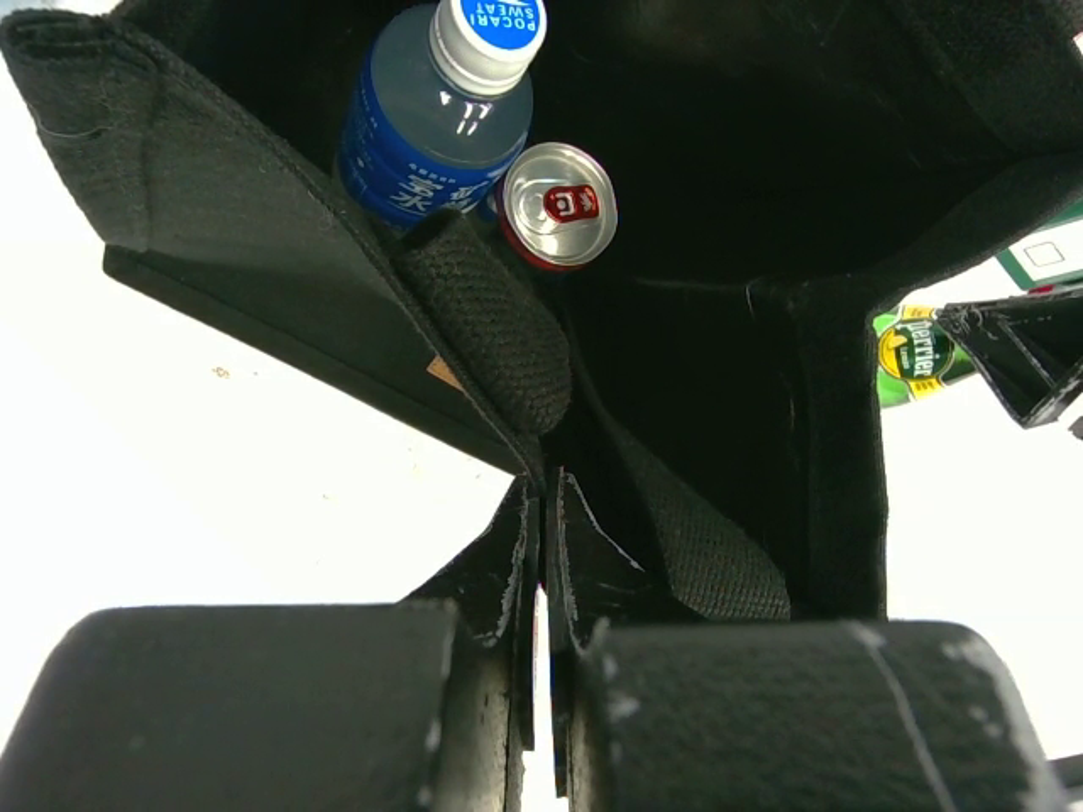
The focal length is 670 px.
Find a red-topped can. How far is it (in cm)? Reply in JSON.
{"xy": [560, 203], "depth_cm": 27.7}
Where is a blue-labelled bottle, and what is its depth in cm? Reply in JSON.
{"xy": [437, 105], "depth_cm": 22.1}
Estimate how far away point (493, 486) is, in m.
0.40
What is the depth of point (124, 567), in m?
0.32
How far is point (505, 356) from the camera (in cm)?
12.1
